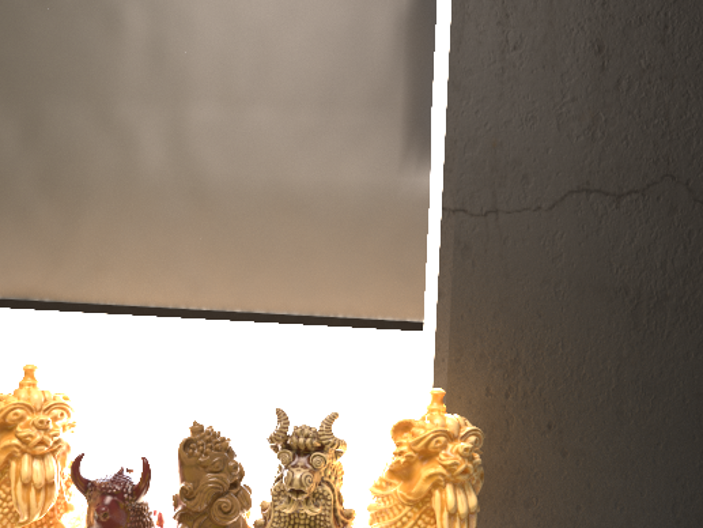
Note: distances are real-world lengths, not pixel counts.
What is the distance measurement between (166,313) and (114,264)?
23 centimetres

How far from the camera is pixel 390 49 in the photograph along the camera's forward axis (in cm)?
371

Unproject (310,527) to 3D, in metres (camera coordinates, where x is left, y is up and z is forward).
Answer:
(0.10, -0.67, 3.09)

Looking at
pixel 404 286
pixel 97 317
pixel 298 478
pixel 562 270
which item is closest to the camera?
pixel 298 478

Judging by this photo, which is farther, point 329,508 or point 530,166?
point 530,166

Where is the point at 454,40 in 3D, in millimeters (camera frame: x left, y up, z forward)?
(-319, 691, 3688)

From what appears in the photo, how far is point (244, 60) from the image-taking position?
3.76 m

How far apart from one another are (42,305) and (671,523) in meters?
2.00

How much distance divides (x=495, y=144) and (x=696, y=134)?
0.57 metres

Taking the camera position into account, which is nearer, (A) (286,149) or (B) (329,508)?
(B) (329,508)

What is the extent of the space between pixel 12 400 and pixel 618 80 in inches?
73.8

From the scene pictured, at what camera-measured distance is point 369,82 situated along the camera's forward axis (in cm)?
372

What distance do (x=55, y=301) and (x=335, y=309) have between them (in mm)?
889

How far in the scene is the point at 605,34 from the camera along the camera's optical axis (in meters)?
3.43

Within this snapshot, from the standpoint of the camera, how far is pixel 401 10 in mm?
3713

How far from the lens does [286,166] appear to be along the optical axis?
3730mm

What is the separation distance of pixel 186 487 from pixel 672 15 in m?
1.88

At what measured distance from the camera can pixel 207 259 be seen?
375 cm

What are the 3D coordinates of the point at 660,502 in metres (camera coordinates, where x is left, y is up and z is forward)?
(-0.86, -0.67, 3.38)

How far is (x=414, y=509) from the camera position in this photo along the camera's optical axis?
2.98m

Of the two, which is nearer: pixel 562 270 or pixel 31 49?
pixel 562 270

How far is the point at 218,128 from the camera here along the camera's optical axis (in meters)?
3.76

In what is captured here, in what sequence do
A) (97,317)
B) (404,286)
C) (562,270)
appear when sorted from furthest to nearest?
(97,317) > (404,286) > (562,270)
